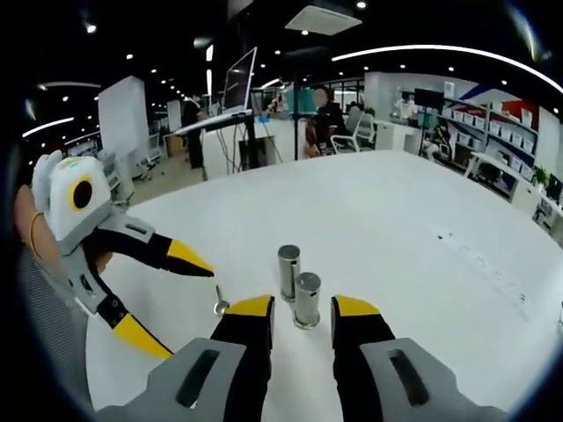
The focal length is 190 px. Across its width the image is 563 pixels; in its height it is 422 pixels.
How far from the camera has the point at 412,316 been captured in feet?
0.486

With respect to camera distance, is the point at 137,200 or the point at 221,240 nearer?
the point at 221,240

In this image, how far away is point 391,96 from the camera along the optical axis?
4.093 metres

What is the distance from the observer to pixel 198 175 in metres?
2.903

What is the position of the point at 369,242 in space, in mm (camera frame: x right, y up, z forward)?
(112, -40, 258)

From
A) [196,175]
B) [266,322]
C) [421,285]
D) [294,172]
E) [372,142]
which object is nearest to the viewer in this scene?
[266,322]

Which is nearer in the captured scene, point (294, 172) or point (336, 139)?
point (294, 172)

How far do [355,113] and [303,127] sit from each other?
76.9cm

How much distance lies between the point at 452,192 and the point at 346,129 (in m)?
1.963

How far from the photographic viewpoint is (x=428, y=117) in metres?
2.652

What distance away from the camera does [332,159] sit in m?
0.620

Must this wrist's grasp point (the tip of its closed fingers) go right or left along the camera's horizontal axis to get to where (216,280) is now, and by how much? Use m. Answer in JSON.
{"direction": "left", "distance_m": 0.098}

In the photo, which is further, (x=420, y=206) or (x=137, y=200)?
(x=137, y=200)

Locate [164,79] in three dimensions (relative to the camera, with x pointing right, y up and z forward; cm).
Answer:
(-341.8, 361.1, 305.5)

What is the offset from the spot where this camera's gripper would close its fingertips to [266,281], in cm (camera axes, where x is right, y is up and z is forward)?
(-3.5, -1.6, 8.1)

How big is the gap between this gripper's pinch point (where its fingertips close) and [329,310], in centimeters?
6.7

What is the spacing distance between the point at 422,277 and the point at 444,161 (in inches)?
174.28

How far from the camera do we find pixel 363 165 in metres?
0.561

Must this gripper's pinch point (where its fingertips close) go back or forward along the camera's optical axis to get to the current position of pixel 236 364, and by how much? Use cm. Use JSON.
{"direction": "back", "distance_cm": 7.6}

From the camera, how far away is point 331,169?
528 mm

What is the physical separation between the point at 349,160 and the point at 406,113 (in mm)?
4299

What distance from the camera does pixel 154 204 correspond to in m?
0.388

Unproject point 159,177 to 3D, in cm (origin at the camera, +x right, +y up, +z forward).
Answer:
(-276.5, 78.4, 308.8)

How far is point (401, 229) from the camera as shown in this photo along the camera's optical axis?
0.279 meters

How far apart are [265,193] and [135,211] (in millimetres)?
359

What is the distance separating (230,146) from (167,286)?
6.048 feet

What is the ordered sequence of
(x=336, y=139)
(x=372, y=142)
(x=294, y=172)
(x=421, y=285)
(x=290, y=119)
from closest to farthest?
1. (x=421, y=285)
2. (x=294, y=172)
3. (x=290, y=119)
4. (x=336, y=139)
5. (x=372, y=142)
